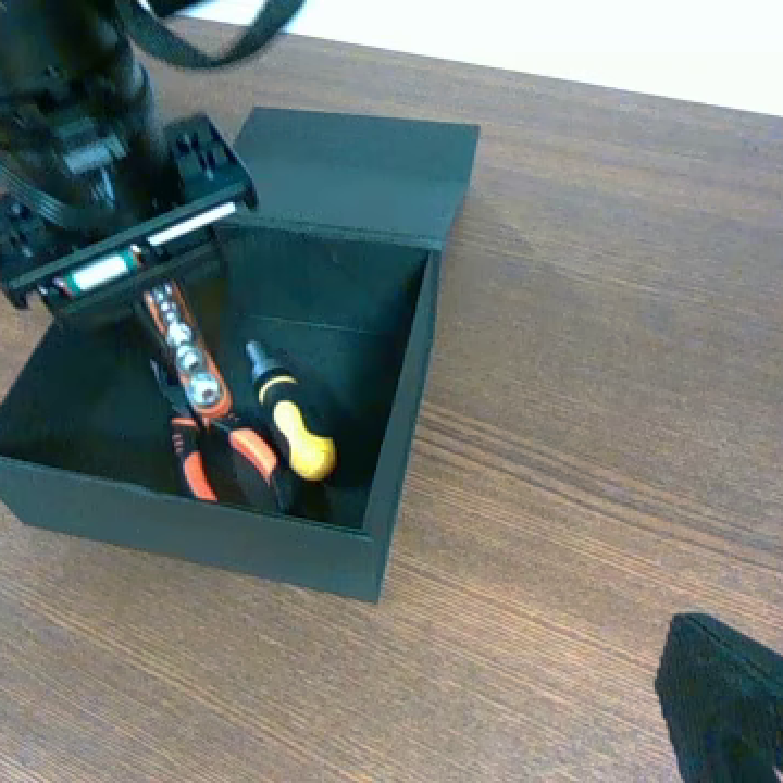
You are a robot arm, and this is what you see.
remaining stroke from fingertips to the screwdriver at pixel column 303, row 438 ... 27 cm.
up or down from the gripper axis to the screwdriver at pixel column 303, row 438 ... Down.
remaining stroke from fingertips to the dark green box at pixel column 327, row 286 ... 36 cm.
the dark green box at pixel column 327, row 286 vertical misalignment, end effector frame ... Down: 5 cm.
